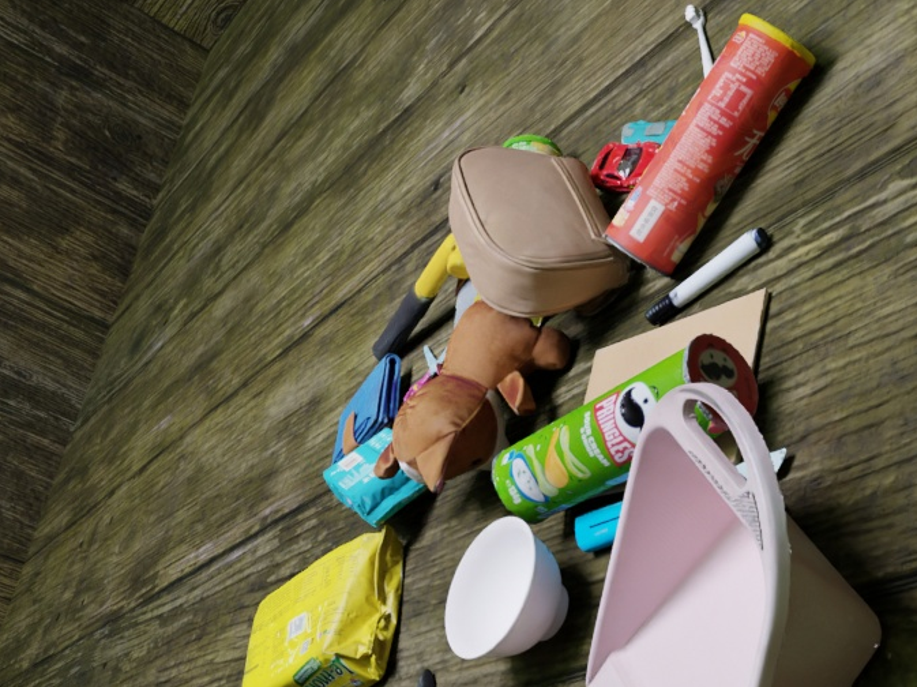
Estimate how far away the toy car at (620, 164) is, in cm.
119.3
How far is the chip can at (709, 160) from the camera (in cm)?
104.3
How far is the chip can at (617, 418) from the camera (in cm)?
96.3
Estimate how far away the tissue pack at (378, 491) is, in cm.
130.7
